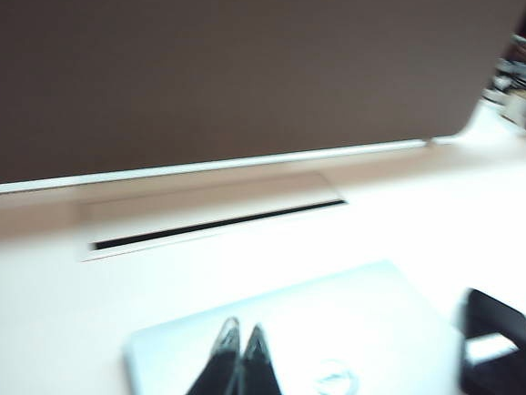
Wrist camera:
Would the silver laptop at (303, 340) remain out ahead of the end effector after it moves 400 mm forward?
no
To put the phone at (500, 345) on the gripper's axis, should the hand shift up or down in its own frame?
For pointing at the phone at (500, 345), the required vertical shift in the end effector's frame is down.
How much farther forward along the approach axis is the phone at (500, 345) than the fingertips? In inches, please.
9.3 in in the pointing direction.
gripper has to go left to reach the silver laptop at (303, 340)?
no
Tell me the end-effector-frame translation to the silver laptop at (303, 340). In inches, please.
It's 1.0 in to the right, 10.2 in down and 8.4 in forward.
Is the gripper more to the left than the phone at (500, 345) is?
yes
